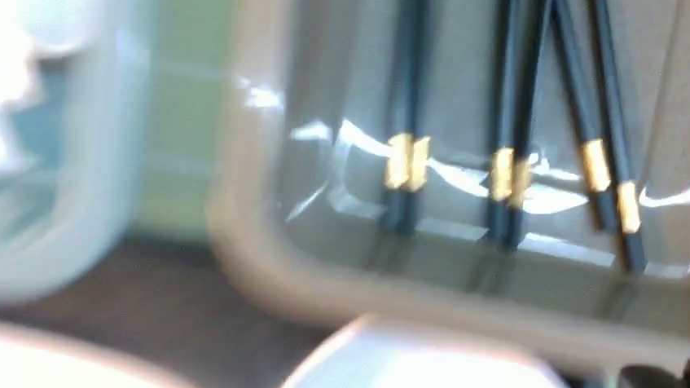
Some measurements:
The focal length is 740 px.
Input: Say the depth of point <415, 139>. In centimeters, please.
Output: 28.9
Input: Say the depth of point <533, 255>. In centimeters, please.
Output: 28.5
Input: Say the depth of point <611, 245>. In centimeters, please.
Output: 28.8
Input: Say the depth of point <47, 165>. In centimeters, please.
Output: 29.0
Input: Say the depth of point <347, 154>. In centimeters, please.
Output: 29.2
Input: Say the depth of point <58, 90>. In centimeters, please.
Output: 28.9
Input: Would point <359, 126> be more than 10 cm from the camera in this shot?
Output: yes
